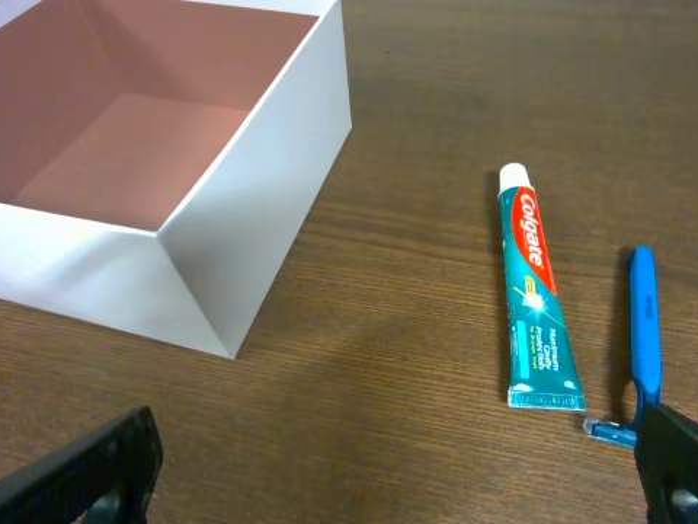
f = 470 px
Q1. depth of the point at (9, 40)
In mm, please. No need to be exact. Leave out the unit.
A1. 295

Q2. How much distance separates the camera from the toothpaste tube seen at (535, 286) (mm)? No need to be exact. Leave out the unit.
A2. 225

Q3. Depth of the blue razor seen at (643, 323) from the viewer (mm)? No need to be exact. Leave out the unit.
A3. 212

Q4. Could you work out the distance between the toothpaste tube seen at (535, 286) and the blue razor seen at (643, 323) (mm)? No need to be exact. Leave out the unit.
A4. 52

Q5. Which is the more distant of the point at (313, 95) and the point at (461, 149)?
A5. point at (461, 149)

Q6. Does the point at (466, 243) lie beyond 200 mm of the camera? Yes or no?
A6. Yes

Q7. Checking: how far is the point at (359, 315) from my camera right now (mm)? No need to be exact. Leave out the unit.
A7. 243

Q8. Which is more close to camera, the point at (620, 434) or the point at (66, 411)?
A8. point at (620, 434)

